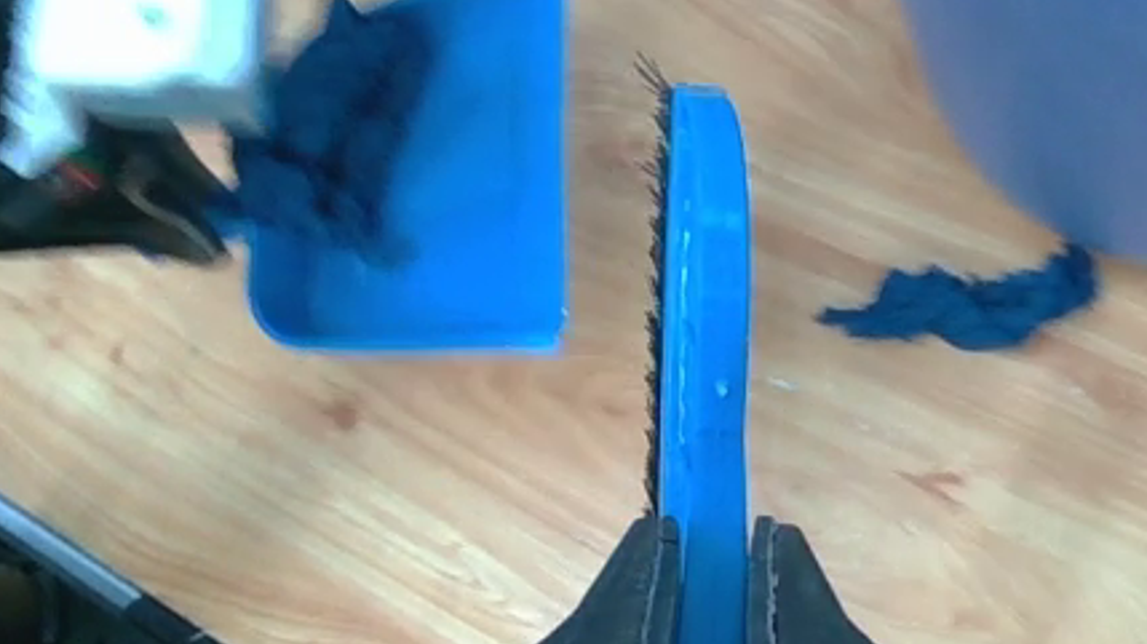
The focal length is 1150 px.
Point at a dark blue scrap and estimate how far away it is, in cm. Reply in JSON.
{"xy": [982, 316], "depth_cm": 43.3}
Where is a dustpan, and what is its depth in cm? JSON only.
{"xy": [463, 279], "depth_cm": 35.4}
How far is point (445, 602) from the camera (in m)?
0.485
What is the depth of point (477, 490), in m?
0.490
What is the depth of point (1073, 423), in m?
0.433
